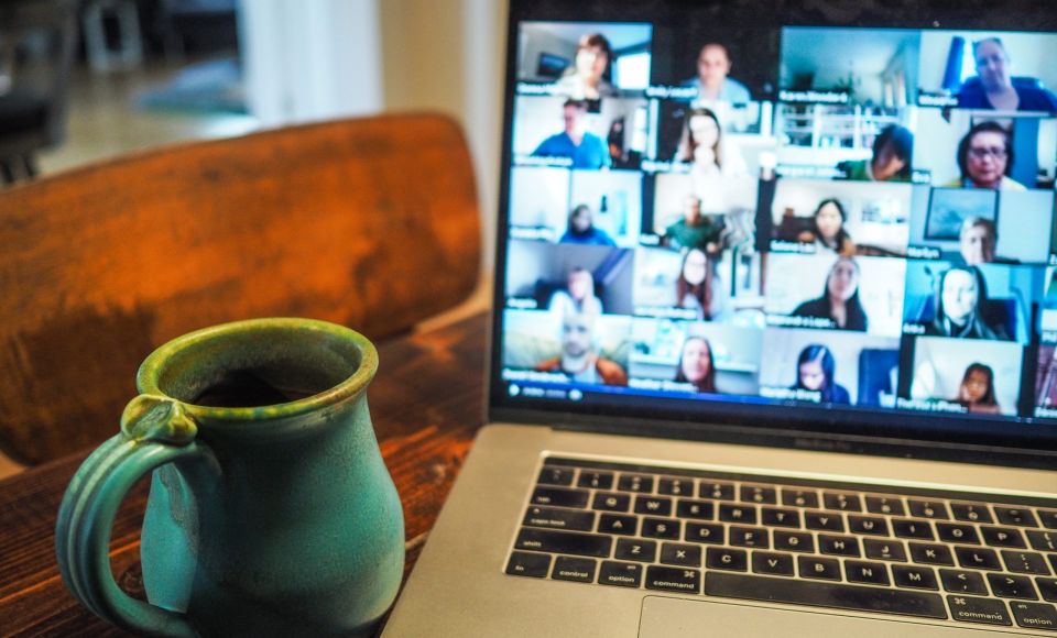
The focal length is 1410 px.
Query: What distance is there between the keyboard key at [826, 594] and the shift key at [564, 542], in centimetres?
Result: About 10.7 centimetres.
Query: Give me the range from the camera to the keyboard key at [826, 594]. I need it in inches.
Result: About 21.6 inches.
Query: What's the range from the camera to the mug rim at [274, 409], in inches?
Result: About 18.7 inches.
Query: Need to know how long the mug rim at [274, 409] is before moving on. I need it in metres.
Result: About 0.085 metres.
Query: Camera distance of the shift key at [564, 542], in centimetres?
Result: About 58.0 centimetres.
